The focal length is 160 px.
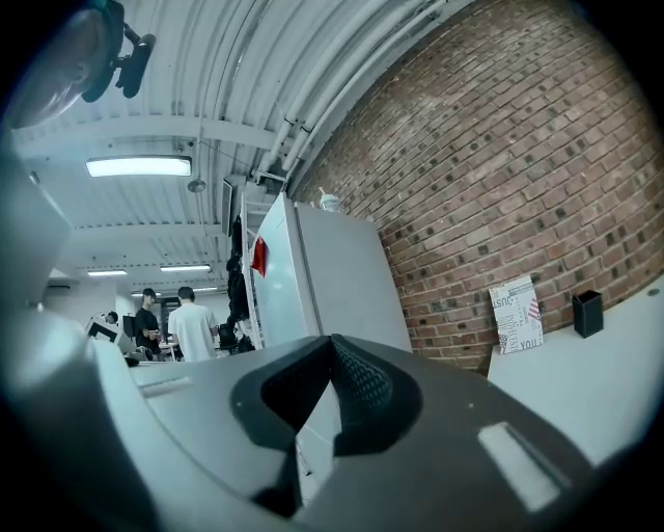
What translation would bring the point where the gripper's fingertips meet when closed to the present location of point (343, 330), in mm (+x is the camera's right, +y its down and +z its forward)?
(43, 168, 378)

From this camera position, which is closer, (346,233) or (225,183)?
(346,233)

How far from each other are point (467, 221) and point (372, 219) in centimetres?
54.3

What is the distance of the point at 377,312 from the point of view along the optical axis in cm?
62.4

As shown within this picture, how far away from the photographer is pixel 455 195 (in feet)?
1.913

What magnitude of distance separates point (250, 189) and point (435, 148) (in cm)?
189.0

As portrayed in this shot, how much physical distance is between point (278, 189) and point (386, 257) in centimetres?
174.0

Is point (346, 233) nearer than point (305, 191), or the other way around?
point (346, 233)

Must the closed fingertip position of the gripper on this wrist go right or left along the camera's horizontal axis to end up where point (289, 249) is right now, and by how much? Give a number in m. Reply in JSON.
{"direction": "left", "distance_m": 0.123}

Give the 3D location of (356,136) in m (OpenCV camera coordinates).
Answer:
(0.182, -0.971, 1.029)

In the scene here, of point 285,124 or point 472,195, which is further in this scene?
point 285,124

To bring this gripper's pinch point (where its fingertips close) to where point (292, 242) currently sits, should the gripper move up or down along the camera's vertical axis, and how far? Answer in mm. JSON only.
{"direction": "up", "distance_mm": 114}

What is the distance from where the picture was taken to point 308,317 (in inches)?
16.73

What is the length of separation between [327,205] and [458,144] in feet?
2.357

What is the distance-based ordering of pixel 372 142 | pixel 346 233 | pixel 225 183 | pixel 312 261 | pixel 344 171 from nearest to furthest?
pixel 312 261 < pixel 346 233 < pixel 372 142 < pixel 344 171 < pixel 225 183

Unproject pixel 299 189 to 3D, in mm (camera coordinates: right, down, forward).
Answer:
(-408, -885, 1806)

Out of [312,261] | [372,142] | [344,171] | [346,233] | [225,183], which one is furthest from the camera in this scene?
[225,183]

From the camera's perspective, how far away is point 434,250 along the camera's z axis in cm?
68.8

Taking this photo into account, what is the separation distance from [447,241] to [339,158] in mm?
1070

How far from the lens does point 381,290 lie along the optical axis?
27.43 inches

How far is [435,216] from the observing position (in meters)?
0.673

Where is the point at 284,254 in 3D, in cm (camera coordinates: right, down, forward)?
(-15.4, -2.6, 49.3)

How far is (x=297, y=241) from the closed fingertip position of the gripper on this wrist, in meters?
0.421

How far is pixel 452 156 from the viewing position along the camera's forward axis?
0.559m

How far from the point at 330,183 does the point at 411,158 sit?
74.5cm

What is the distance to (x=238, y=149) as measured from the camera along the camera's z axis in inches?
57.63

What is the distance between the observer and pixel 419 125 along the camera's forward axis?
651mm
